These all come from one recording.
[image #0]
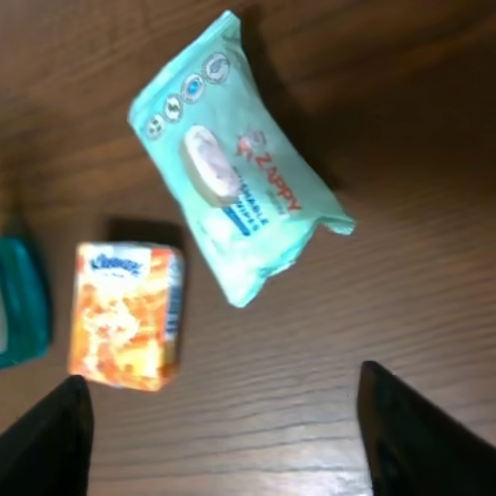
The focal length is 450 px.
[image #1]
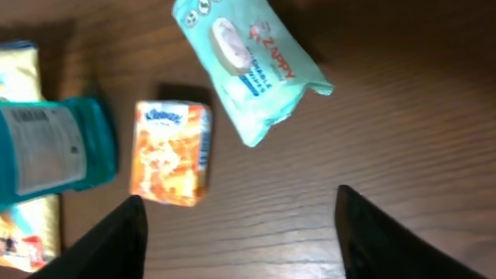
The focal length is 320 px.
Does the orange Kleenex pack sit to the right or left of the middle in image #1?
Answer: left
